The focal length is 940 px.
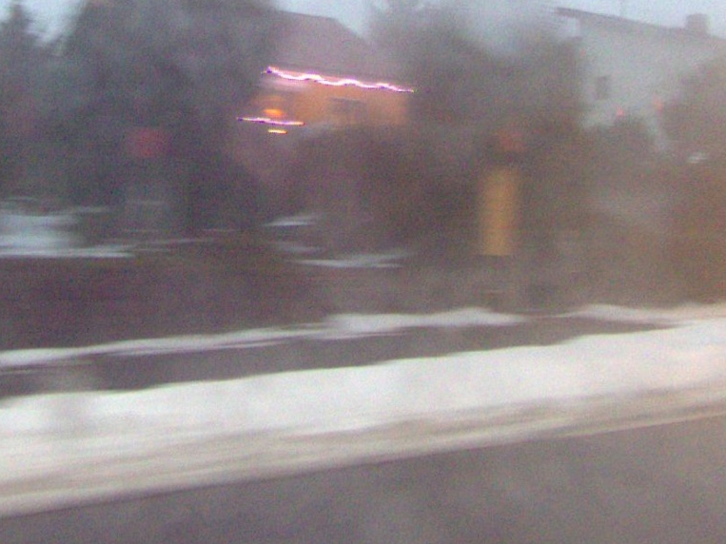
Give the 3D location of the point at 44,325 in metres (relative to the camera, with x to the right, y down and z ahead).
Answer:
(-2.91, 0.49, 8.28)

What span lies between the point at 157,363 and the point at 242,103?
6872 mm

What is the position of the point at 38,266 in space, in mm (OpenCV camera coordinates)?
(-2965, -30, 8256)

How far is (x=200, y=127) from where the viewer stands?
42.6 ft

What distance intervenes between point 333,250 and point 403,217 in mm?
1547

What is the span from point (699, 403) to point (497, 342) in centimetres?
188

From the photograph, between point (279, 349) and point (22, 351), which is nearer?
point (22, 351)

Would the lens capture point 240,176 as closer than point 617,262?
Yes

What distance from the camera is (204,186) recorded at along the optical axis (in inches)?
529

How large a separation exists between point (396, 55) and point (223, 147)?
2734mm

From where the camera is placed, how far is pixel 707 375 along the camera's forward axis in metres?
8.94

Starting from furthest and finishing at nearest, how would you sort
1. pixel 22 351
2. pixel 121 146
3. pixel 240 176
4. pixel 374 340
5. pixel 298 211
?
pixel 240 176
pixel 121 146
pixel 298 211
pixel 374 340
pixel 22 351

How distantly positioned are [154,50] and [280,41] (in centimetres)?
260

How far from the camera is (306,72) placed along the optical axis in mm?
31288

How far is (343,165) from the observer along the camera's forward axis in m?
13.0

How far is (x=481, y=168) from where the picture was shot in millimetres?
13307

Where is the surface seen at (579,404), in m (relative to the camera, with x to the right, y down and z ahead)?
(1.57, 0.94, 7.58)

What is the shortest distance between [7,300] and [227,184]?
5.99 m

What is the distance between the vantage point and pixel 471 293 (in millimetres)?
13505

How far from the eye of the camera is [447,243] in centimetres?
1316

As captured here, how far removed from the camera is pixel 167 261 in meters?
9.43

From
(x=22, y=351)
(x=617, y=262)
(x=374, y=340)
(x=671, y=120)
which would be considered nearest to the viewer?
(x=22, y=351)

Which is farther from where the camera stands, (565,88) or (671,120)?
(671,120)
